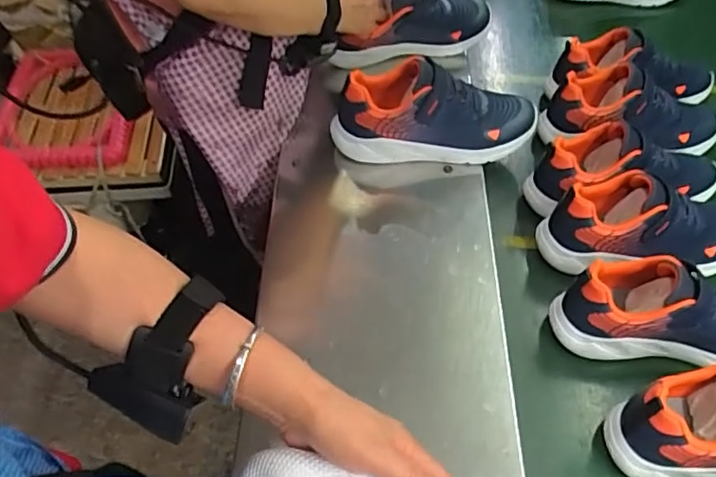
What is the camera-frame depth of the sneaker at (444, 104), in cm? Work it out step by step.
Opposite edges: (332, 116), (537, 116)
Physical size parallel to the image plane ~ 26.8 cm
Size in pixels = 537 - 332 = 205 px
Focal length ~ 590 px
Distance from the camera = focal length * physical size / size in pixels = 590 * 26.8 / 205 = 77.1 cm
